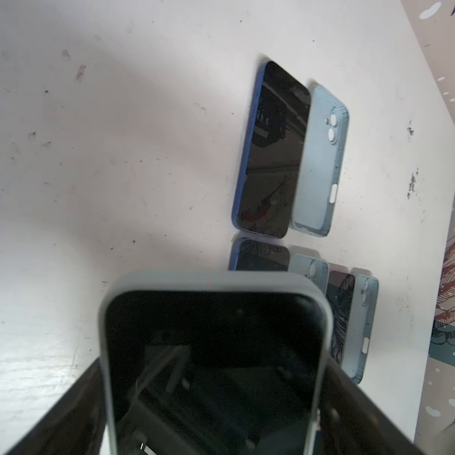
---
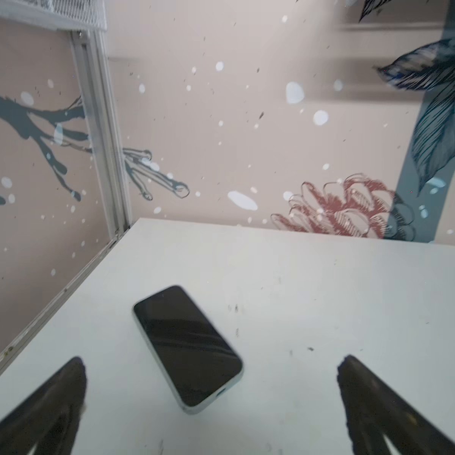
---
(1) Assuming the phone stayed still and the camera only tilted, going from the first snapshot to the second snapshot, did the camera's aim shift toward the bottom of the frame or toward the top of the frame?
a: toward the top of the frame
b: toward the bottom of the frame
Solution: a
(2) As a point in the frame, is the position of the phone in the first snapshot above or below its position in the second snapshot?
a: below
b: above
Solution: b
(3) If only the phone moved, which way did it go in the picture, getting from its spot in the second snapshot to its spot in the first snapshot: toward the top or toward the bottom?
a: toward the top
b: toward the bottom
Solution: a
